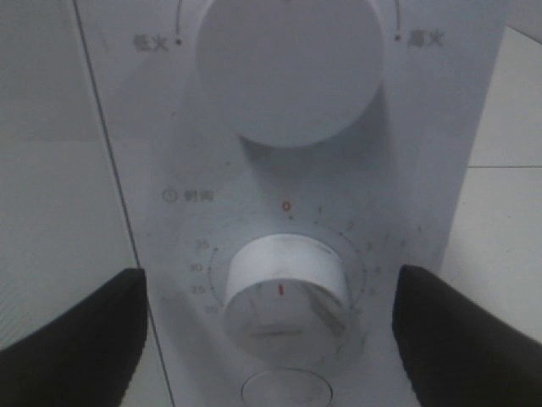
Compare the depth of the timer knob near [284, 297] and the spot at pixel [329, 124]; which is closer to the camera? The spot at pixel [329, 124].
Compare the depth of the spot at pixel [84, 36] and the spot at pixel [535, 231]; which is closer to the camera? The spot at pixel [84, 36].
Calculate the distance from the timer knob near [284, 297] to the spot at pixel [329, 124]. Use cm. 5.2 cm.
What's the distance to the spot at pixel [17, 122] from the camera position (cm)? 11.0 cm.
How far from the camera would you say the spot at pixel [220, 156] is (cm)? 11.1 cm.
